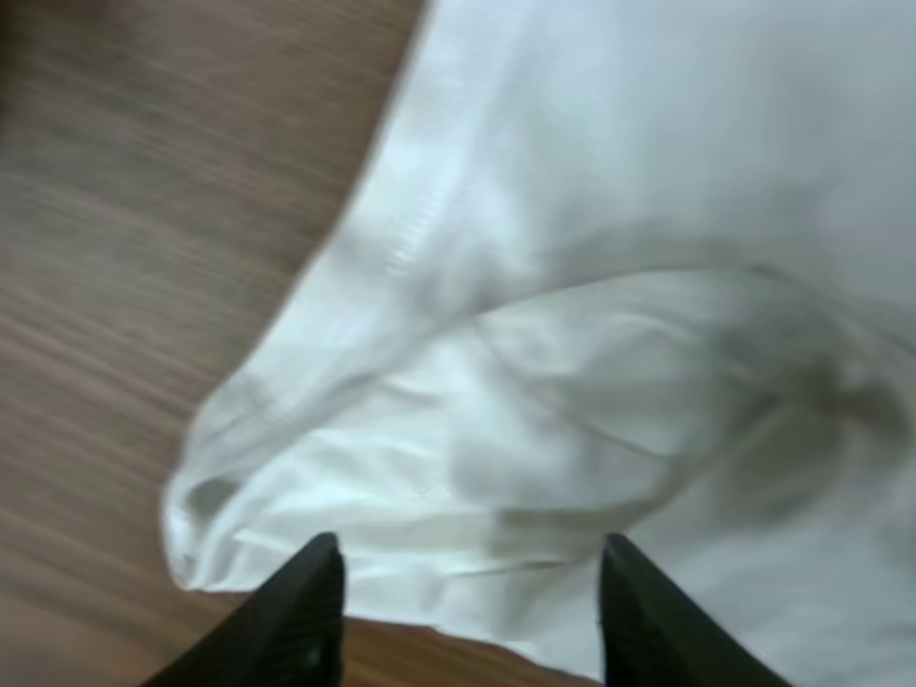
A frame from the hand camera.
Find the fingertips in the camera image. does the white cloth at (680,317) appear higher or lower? Higher.
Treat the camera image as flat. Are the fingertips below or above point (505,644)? Above.
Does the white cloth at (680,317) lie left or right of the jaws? Right.
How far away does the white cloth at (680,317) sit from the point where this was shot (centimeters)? 14 centimetres.
